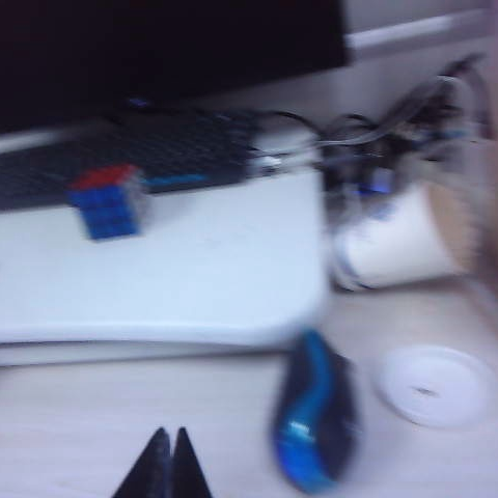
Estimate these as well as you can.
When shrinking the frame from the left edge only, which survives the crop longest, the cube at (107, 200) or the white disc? the white disc
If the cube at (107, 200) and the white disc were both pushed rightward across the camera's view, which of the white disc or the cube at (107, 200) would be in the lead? the white disc
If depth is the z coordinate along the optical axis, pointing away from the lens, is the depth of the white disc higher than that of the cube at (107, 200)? no
